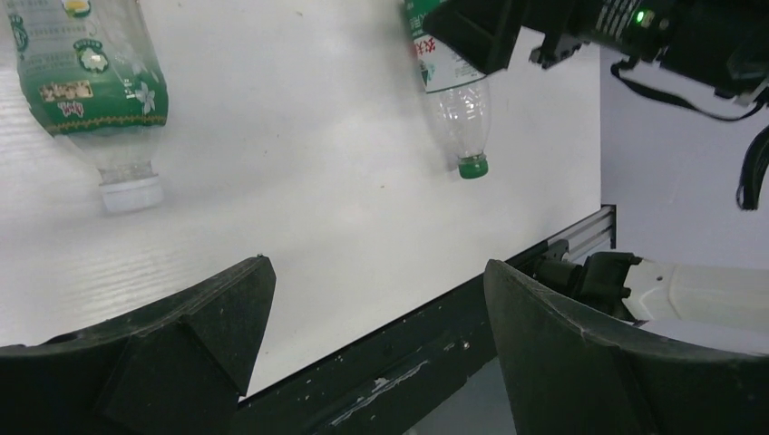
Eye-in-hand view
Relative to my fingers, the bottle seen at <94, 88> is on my left.
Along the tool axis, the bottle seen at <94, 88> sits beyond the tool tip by 9 cm.
